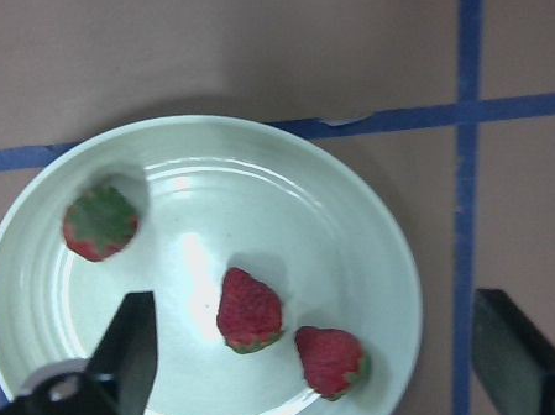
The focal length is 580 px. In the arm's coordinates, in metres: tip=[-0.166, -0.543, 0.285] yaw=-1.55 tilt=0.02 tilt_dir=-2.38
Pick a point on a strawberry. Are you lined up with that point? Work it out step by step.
Strawberry: pixel (250, 308)
Where the gripper would land: (298, 200)
Gap right in the picture ~ -0.024 m
Gap up in the picture ~ -0.048 m
Picture right, in the arm's axes = (cos(yaw), sin(yaw)) = (cos(-1.55), sin(-1.55)) = (0.021, -1.000)
Picture up, in the arm's axes = (-sin(yaw), cos(yaw)) = (1.000, 0.021)
Move = gap right * picture right + gap up * picture up = -0.024 * (0.021, -1.000) + (-0.048) * (1.000, 0.021) = (-0.049, 0.023) m
Goal = tip + move = (-0.166, -0.543) + (-0.049, 0.023) = (-0.215, -0.520) m
Length of the move = sqrt((-0.049)**2 + 0.023**2) = 0.054 m
Lined up (within 0.02 m)? 0.054 >= 0.02, so no
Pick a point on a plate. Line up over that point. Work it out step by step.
Plate: pixel (228, 190)
Where the gripper would land: (298, 200)
Gap right in the picture ~ -0.034 m
Gap up in the picture ~ 0.006 m
Picture right, in the arm's axes = (cos(yaw), sin(yaw)) = (cos(-1.55), sin(-1.55)) = (0.021, -1.000)
Picture up, in the arm's axes = (-sin(yaw), cos(yaw)) = (1.000, 0.021)
Move = gap right * picture right + gap up * picture up = -0.034 * (0.021, -1.000) + 0.006 * (1.000, 0.021) = (0.005, 0.034) m
Goal = tip + move = (-0.166, -0.543) + (0.005, 0.034) = (-0.161, -0.509) m
Length of the move = sqrt(0.005**2 + 0.034**2) = 0.034 m
Lined up before moving (within 0.02 m)? 0.034 >= 0.02, so no
